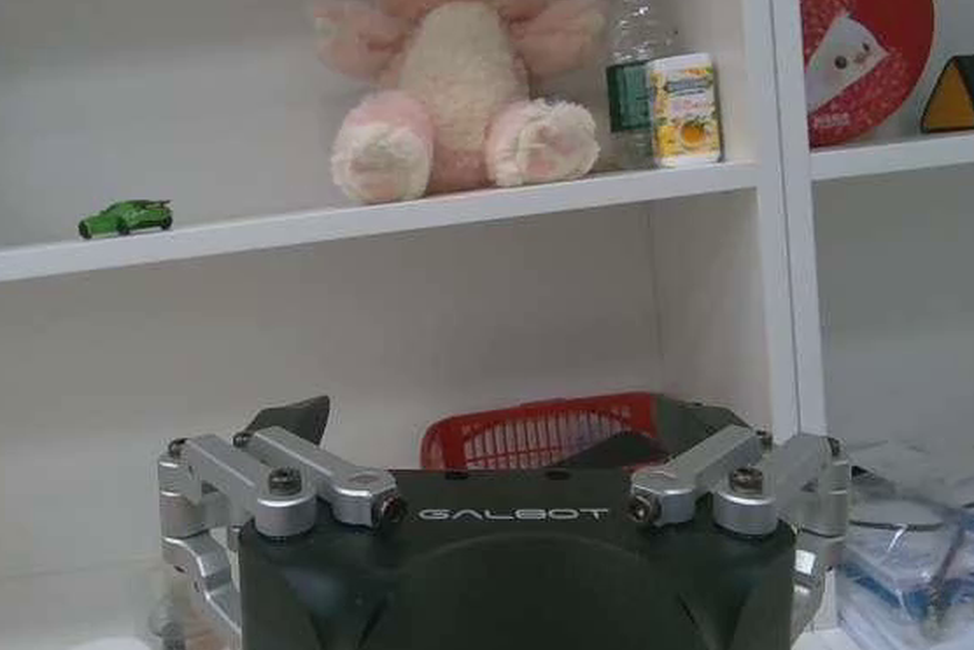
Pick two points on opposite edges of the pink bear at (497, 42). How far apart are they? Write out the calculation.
Physical span ≈ 22.8 cm
Edge pixels: (327, 64), (602, 30)
Span in pixels = sqrt((602 - 327)^2 + (64 - 30)^2) = 277 px
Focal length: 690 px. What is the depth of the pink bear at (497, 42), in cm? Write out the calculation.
Distance = focal length * physical span / span in pixels = 690 * 22.8 / 277 = 56.8 cm
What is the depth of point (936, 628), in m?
0.464
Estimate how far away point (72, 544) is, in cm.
71.4
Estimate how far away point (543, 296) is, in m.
0.706
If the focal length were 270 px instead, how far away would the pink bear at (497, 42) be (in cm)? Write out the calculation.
Distance = focal length * physical span / span in pixels = 270 * 22.8 / 277 = 22.2 cm
